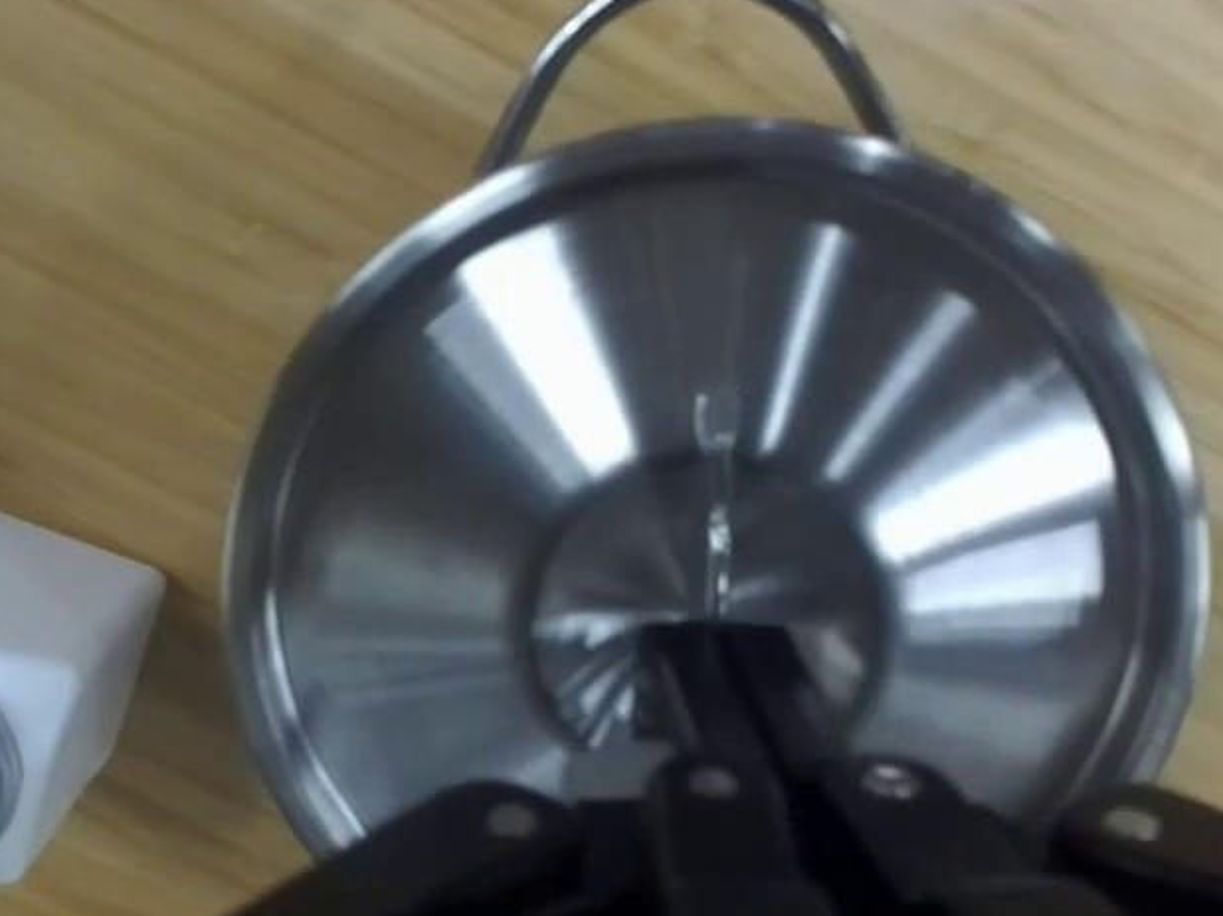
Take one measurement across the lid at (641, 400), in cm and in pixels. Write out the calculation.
Real size ≈ 11.1 cm
Endpoints: (263, 420), (1158, 373)
Apparent size = √((1158 - 263)² + (420 - 373)²) = 896 px
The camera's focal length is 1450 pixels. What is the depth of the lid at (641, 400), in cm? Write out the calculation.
Depth = focal length · real size / apparent size = 1450 · 11.1 / 896 = 18.0 cm
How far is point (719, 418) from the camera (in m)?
0.180
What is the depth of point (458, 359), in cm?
18.3
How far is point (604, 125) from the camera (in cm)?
21.5
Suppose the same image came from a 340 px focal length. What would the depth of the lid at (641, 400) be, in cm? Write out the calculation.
Depth = focal length · real size / apparent size = 340 · 11.1 / 896 = 4.2 cm
